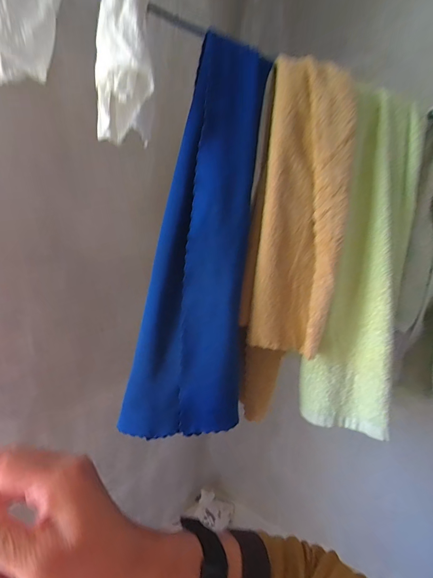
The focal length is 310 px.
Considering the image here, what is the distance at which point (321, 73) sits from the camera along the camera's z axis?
0.32 meters

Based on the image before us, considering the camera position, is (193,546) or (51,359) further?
(51,359)

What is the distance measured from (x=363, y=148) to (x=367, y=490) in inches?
31.53

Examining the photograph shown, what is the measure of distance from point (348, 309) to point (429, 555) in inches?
28.72

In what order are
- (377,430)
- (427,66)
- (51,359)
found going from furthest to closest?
1. (427,66)
2. (51,359)
3. (377,430)

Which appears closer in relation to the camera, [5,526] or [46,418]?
[5,526]

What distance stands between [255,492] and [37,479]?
883 mm

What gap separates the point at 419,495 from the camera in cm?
70.3

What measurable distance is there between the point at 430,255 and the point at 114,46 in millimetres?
423

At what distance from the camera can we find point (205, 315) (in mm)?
313

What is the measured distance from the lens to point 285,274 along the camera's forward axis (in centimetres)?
34.0

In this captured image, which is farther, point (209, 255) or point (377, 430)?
point (377, 430)

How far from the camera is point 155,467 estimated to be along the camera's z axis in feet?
2.44

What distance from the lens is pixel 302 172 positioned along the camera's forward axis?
326mm

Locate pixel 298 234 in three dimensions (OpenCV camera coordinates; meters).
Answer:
(0.088, -0.059, 0.335)

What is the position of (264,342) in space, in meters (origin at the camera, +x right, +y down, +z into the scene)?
(0.053, 0.059, 0.346)

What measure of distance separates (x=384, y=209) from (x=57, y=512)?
0.39 metres

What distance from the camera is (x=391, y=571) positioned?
73.1 centimetres

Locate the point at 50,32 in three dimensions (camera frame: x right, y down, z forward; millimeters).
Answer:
(-140, -217, 265)

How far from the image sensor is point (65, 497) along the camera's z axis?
0.20m

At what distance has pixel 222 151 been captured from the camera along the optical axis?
0.991ft

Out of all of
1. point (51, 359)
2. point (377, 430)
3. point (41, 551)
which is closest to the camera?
point (41, 551)

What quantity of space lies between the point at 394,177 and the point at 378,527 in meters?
0.83
